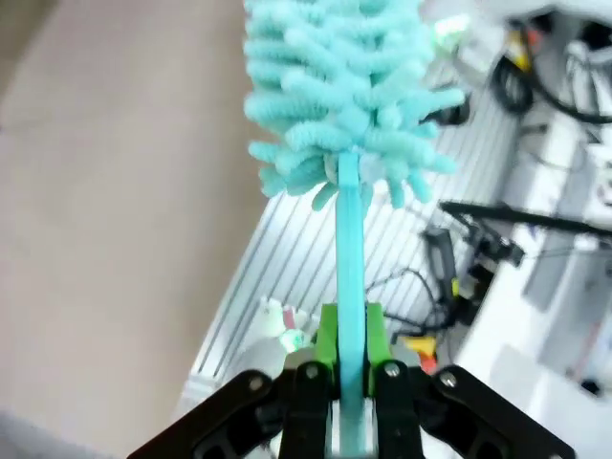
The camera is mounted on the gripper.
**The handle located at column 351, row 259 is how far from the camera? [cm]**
The depth is 12.5cm.

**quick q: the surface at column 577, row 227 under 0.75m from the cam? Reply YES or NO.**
YES

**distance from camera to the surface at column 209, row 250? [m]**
Around 0.419m.

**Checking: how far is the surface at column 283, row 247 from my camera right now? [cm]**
Roughly 59.6cm from the viewpoint.

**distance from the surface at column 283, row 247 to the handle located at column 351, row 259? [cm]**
Around 47.5cm.

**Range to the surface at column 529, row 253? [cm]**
Looks like 65.9cm.

